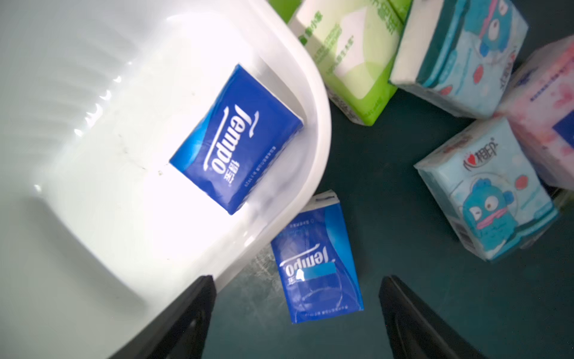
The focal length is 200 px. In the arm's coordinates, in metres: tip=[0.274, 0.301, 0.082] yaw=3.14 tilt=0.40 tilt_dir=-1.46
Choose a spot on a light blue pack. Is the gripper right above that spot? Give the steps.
Light blue pack: at (477, 173)
Spot straight below the gripper: (301, 256)
Error right in the image ≈ 0.106 m
Error up in the image ≈ 0.051 m
Image right, in the arm's axes = (cos(yaw), sin(yaw)) = (cos(3.14), sin(3.14)) = (-1.000, 0.002)
Image up, in the arm's axes = (-sin(yaw), cos(yaw)) = (-0.002, -1.000)
Move = error right * image right + error up * image up = 0.106 * (-1.000, 0.002) + 0.051 * (-0.002, -1.000) = (-0.106, -0.051) m
Target = tip + move = (0.274, 0.301) + (-0.106, -0.051) = (0.168, 0.250) m
Distance to move = sqrt((-0.106)^2 + (-0.051)^2) = 0.118 m
Lined up (within 0.02 m)? 0.118 >= 0.02, so no
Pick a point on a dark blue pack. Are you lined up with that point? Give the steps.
Dark blue pack: at (238, 138)
Spot straight below the gripper: (301, 256)
Error right in the image ≈ -0.034 m
Error up in the image ≈ 0.069 m
Image right, in the arm's axes = (cos(yaw), sin(yaw)) = (cos(3.14), sin(3.14)) = (-1.000, 0.002)
Image up, in the arm's axes = (-sin(yaw), cos(yaw)) = (-0.002, -1.000)
Move = error right * image right + error up * image up = -0.034 * (-1.000, 0.002) + 0.069 * (-0.002, -1.000) = (0.034, -0.069) m
Target = tip + move = (0.274, 0.301) + (0.034, -0.069) = (0.308, 0.232) m
Distance to move = sqrt(0.034^2 + (-0.069)^2) = 0.077 m
Lined up (within 0.02 m)? 0.077 >= 0.02, so no
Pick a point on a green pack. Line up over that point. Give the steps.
Green pack: at (347, 33)
Spot straight below the gripper: (301, 256)
Error right in the image ≈ 0.023 m
Error up in the image ≈ 0.119 m
Image right, in the arm's axes = (cos(yaw), sin(yaw)) = (cos(3.14), sin(3.14)) = (-1.000, 0.002)
Image up, in the arm's axes = (-sin(yaw), cos(yaw)) = (-0.002, -1.000)
Move = error right * image right + error up * image up = 0.023 * (-1.000, 0.002) + 0.119 * (-0.002, -1.000) = (-0.023, -0.119) m
Target = tip + move = (0.274, 0.301) + (-0.023, -0.119) = (0.251, 0.182) m
Distance to move = sqrt((-0.023)^2 + (-0.119)^2) = 0.121 m
Lined up before the move (within 0.02 m)? 0.121 >= 0.02, so no
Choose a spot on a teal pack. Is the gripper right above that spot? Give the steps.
Teal pack: at (481, 29)
Spot straight below the gripper: (301, 256)
Error right in the image ≈ 0.088 m
Error up in the image ≈ 0.119 m
Image right, in the arm's axes = (cos(yaw), sin(yaw)) = (cos(3.14), sin(3.14)) = (-1.000, 0.002)
Image up, in the arm's axes = (-sin(yaw), cos(yaw)) = (-0.002, -1.000)
Move = error right * image right + error up * image up = 0.088 * (-1.000, 0.002) + 0.119 * (-0.002, -1.000) = (-0.088, -0.119) m
Target = tip + move = (0.274, 0.301) + (-0.088, -0.119) = (0.186, 0.182) m
Distance to move = sqrt((-0.088)^2 + (-0.119)^2) = 0.148 m
Lined up (within 0.02 m)? 0.148 >= 0.02, so no
